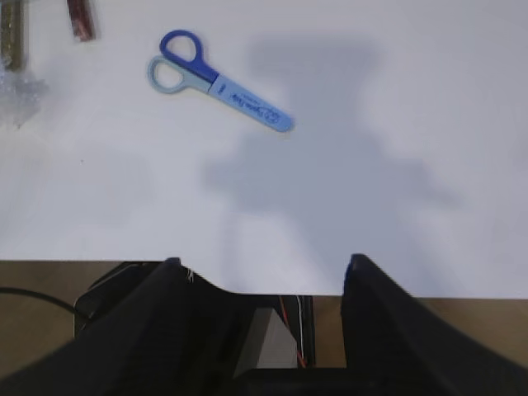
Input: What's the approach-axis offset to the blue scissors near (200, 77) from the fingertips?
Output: Roughly 225 mm
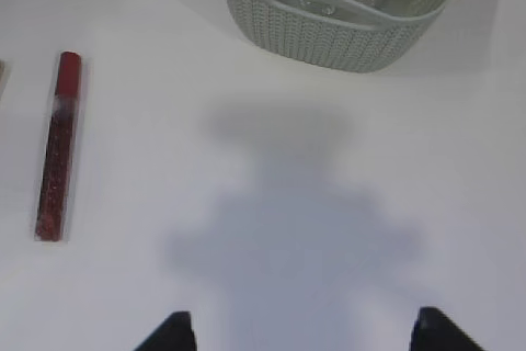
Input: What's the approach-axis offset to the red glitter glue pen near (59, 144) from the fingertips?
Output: Roughly 247 mm
